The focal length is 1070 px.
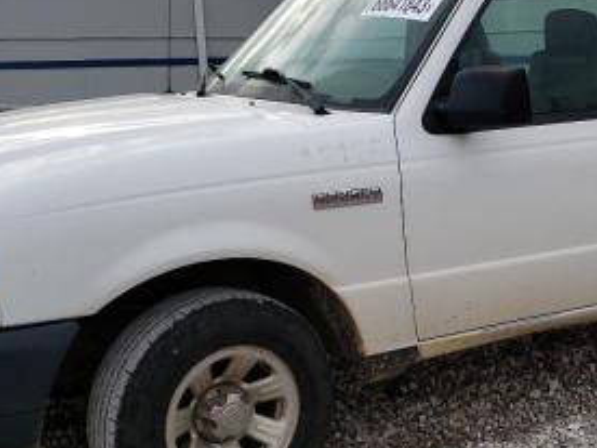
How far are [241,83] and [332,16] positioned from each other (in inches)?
18.3

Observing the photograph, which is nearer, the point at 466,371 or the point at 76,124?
the point at 76,124

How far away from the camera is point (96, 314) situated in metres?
3.46

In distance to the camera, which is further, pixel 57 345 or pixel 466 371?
pixel 466 371

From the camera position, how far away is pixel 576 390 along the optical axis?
4751mm

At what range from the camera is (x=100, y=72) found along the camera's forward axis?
17.6 m

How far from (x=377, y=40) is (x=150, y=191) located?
121 cm

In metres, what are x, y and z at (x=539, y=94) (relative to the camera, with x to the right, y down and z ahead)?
(0.93, -0.50, 4.09)

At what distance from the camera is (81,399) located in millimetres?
3979

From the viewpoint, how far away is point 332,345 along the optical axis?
13.0 feet

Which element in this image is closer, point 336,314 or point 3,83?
point 336,314

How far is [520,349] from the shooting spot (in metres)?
5.27

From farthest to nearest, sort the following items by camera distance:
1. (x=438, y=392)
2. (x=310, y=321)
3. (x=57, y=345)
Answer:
(x=438, y=392)
(x=310, y=321)
(x=57, y=345)

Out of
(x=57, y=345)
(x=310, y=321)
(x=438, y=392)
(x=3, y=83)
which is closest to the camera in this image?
(x=57, y=345)

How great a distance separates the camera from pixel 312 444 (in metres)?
3.69

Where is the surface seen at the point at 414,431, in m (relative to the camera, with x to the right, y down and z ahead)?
(0.48, 0.86, 4.42)

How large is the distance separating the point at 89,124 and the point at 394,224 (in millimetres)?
1119

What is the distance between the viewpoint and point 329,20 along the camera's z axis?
441 centimetres

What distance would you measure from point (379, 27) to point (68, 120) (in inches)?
47.6

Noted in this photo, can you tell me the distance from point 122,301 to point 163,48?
49.3 feet

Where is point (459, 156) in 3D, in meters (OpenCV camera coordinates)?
(0.58, -0.24, 3.82)

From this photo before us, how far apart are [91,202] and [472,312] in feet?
4.85

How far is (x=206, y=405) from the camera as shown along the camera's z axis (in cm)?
352
